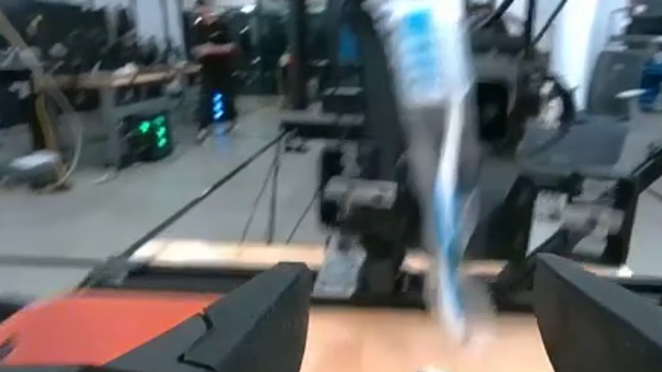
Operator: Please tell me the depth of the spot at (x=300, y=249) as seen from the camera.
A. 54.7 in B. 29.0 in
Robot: B
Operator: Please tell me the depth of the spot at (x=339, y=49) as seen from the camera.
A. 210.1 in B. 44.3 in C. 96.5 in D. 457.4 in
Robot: B
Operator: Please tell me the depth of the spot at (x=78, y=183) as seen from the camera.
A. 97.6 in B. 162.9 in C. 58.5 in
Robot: B
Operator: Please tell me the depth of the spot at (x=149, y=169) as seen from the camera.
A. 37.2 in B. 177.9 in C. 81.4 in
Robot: B
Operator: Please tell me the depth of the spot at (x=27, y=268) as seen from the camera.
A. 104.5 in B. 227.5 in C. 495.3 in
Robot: A
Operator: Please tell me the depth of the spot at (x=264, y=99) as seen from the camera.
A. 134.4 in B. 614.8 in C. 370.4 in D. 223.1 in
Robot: D
